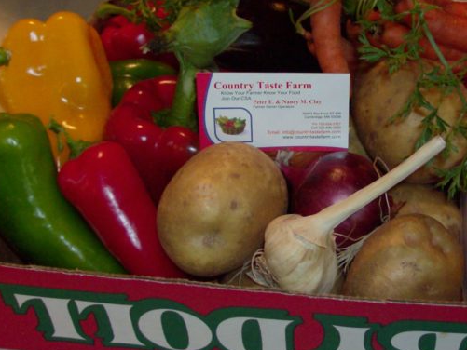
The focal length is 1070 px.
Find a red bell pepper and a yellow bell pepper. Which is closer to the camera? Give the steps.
Red bell pepper: pixel (116, 208), depth ≈ 63.5 cm
Yellow bell pepper: pixel (56, 75), depth ≈ 72.3 cm
Compare the depths: 63.5 < 72.3
Answer: red bell pepper
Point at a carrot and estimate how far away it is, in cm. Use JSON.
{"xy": [443, 1], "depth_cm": 73.3}
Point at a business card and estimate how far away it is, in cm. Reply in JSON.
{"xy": [274, 110], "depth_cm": 65.2}
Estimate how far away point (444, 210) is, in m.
0.651
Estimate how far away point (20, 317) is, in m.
0.607
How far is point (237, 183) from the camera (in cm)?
59.7
